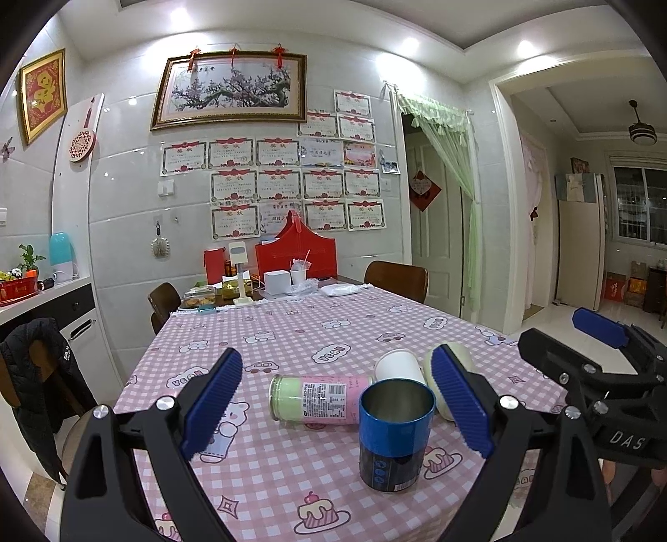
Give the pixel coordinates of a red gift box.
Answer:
(296,260)

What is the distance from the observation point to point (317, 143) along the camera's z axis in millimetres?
1426

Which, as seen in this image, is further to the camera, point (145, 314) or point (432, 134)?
point (432, 134)

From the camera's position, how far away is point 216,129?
3.869 feet

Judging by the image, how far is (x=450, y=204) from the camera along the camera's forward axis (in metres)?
2.222

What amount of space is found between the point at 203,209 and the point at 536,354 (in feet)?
4.819

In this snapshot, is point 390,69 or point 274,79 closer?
point 274,79

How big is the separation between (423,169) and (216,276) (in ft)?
7.084

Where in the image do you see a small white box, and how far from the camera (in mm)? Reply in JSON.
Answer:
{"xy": [277, 284], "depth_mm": 1062}

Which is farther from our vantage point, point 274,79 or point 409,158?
point 409,158

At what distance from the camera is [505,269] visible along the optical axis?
192.9 cm

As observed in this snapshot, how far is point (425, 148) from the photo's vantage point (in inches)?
88.34

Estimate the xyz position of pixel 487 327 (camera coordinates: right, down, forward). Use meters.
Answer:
(1.487, 0.475, 2.166)

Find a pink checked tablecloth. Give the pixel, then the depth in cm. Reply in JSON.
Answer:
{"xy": [333, 333], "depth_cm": 62.7}

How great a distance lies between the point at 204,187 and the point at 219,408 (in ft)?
4.683

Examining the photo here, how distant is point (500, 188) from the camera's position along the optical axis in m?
1.830

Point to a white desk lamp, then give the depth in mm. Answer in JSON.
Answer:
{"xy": [238, 271], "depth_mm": 901}

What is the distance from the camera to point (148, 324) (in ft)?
3.904

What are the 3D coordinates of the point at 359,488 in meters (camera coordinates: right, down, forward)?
(0.026, 0.216, 0.199)

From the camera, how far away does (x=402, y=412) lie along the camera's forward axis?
221mm

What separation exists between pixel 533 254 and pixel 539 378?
2.414 meters
